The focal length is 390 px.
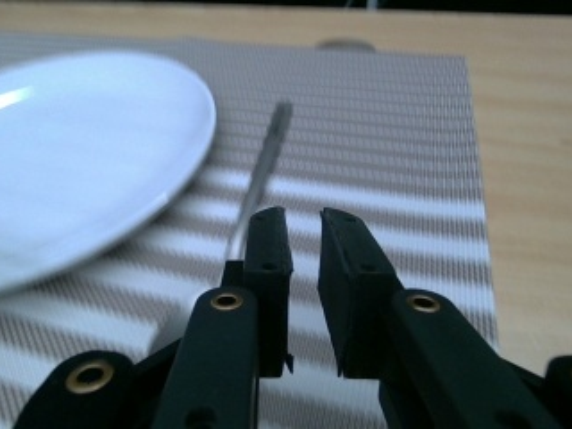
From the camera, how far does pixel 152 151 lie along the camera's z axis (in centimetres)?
21.4

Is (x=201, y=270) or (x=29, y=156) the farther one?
(x=29, y=156)

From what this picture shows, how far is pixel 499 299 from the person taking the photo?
0.493ft

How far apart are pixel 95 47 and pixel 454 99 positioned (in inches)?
11.36

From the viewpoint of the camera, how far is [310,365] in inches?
5.34

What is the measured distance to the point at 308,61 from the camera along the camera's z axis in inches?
11.25

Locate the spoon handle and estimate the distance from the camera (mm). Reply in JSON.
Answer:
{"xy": [267, 156], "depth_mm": 211}

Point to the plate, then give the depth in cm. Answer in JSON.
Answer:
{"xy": [25, 161], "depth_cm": 21.5}

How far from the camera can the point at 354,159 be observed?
20.8 centimetres

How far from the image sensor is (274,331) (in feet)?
0.25

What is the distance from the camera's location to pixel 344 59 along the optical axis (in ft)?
0.93

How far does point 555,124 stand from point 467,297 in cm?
13.5

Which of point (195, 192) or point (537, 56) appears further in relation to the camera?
point (537, 56)

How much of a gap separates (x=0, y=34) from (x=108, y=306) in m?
0.35

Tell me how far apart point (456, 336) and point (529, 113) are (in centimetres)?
21.8

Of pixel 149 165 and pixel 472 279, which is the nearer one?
pixel 472 279

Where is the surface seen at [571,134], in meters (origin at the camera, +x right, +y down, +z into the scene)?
(0.154, -0.043, 0.215)

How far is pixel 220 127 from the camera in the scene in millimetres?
234

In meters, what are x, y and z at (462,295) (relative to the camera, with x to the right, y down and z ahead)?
(0.067, 0.031, 0.151)
